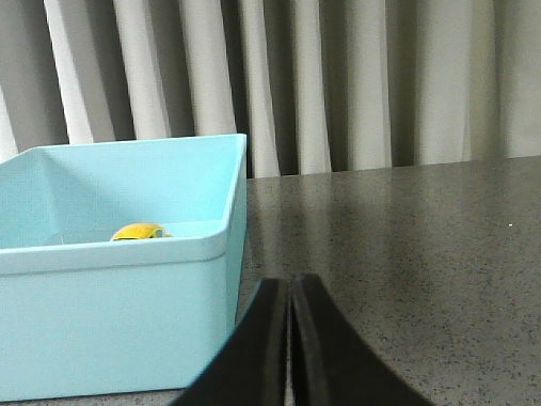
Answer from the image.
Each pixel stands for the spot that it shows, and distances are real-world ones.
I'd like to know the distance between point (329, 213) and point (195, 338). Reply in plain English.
It comes to 12.8 inches.
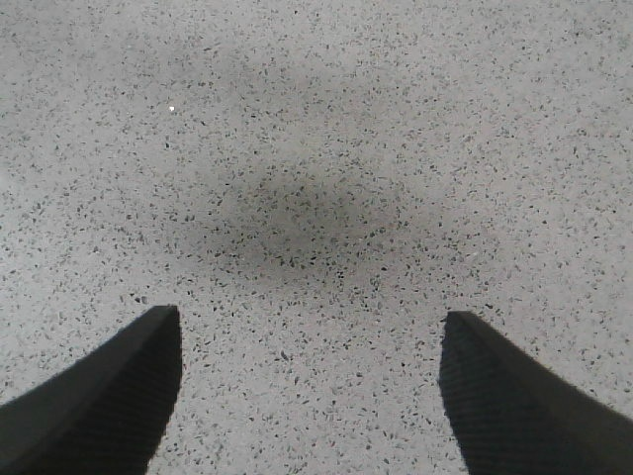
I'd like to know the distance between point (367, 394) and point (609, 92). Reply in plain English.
It comes to 9.3 inches.
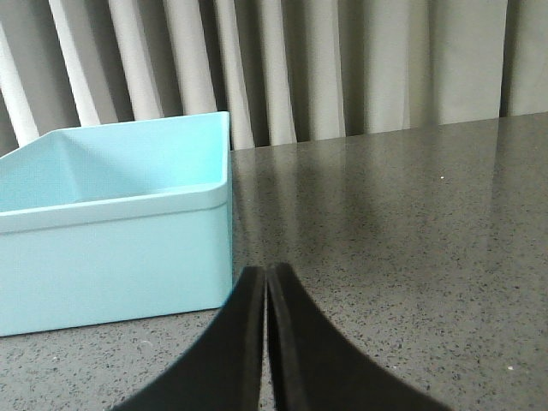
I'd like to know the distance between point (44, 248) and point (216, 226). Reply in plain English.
It comes to 4.5 inches.
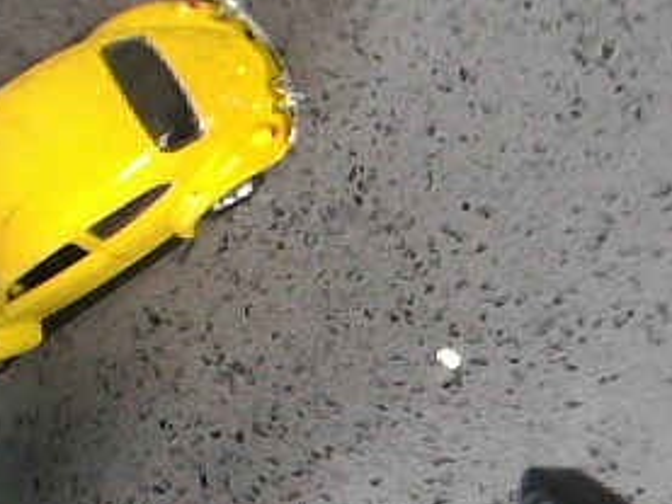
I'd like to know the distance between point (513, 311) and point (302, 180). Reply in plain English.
It comes to 2.0 inches.
